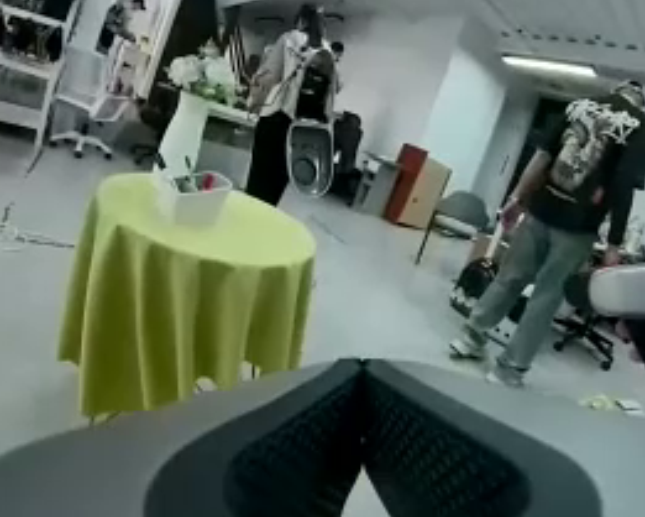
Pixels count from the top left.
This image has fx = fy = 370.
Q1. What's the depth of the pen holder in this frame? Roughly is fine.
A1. Approximately 0.7 m.

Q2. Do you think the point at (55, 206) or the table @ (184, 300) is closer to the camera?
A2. Should be the table @ (184, 300).

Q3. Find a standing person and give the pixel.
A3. (564, 216)

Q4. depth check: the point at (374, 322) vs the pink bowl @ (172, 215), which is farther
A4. This photo doesn't show any pink bowl.

